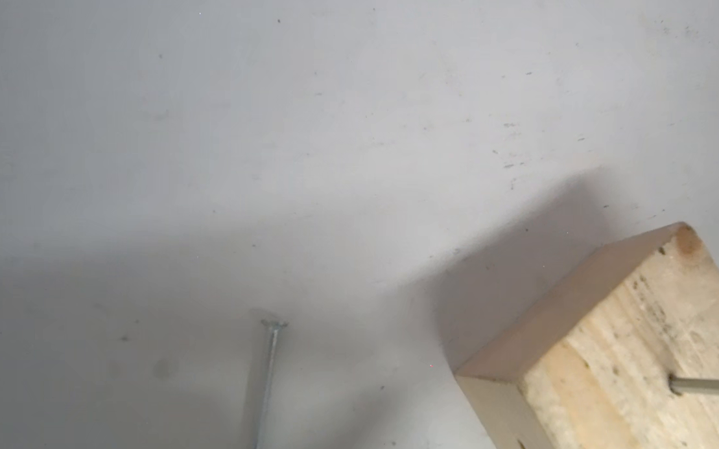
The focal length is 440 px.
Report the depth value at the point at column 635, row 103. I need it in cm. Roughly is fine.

Approximately 18 cm.

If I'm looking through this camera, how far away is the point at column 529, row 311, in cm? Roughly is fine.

14 cm.

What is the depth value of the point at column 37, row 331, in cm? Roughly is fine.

Close to 12 cm.

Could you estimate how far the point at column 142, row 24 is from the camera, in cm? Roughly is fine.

About 14 cm.

